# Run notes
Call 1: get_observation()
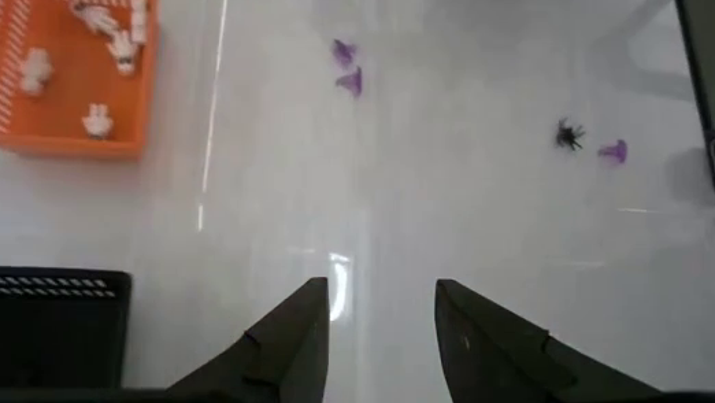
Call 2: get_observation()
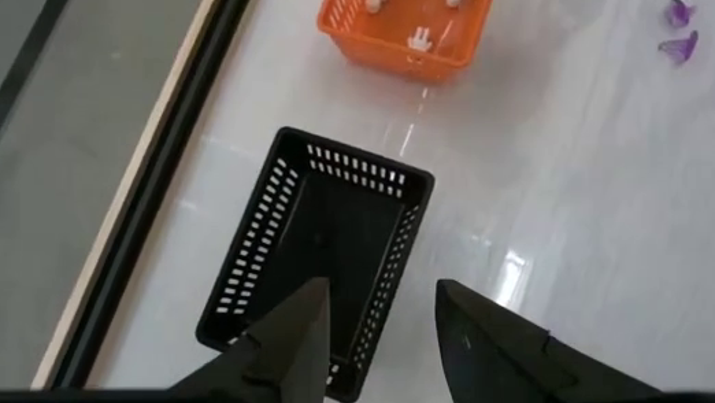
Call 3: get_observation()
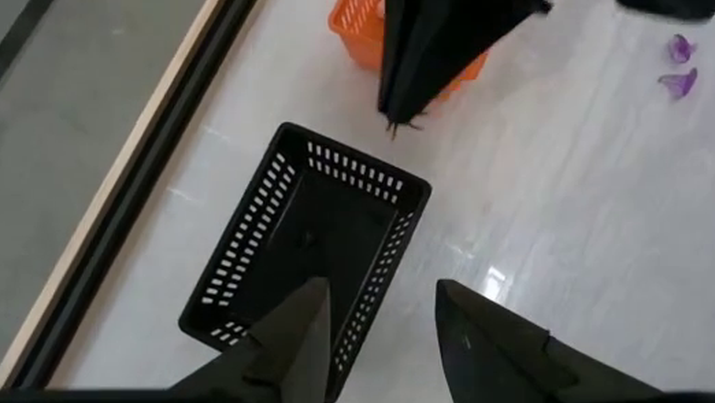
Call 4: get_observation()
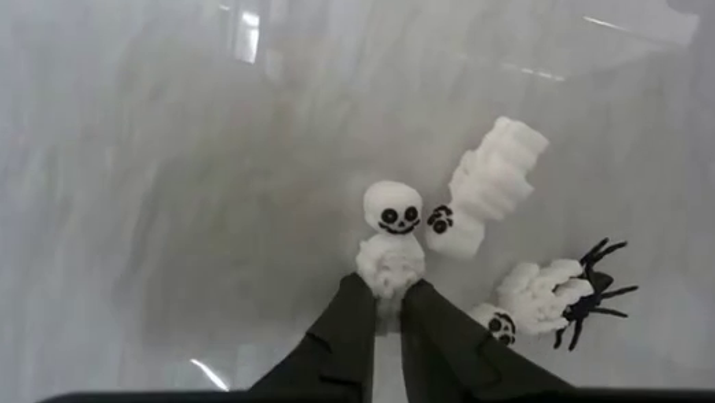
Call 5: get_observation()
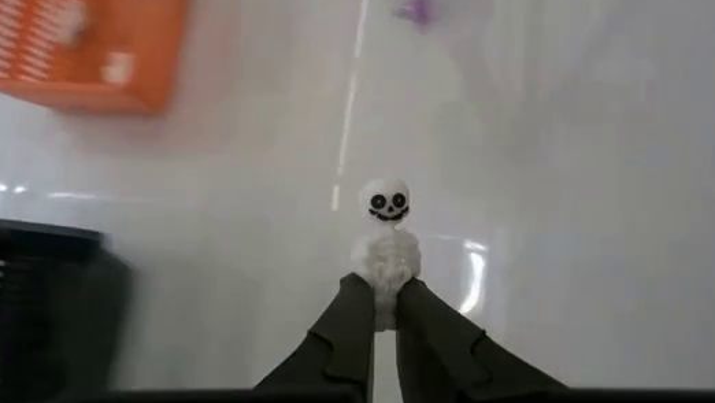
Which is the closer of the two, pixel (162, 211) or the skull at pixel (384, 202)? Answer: the skull at pixel (384, 202)
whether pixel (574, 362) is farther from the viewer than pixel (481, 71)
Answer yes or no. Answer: no
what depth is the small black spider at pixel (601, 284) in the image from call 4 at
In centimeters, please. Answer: 12.0 cm
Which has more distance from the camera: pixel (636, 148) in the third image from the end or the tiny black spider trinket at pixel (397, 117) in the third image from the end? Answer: pixel (636, 148) in the third image from the end
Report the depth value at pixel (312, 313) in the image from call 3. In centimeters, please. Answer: 8.3 cm
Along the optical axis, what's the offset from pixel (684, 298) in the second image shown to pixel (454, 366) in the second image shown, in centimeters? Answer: -22.6 cm
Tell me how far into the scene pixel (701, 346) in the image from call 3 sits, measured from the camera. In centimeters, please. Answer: 31.9 cm
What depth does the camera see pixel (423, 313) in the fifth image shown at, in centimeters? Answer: 8.4 cm
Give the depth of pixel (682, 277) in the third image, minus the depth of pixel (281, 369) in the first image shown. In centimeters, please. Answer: 26.8 cm
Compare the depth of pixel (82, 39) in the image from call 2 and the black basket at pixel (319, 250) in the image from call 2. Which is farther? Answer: pixel (82, 39) in the image from call 2
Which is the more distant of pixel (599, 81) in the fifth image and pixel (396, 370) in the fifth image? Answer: pixel (599, 81) in the fifth image
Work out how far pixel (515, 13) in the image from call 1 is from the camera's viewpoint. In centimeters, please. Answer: 45.1 cm
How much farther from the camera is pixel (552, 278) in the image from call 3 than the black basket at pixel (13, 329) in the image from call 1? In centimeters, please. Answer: 5.8 cm
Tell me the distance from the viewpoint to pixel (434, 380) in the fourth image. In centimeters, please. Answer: 6.7 cm
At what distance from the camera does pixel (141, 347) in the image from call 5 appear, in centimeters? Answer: 26.0 cm
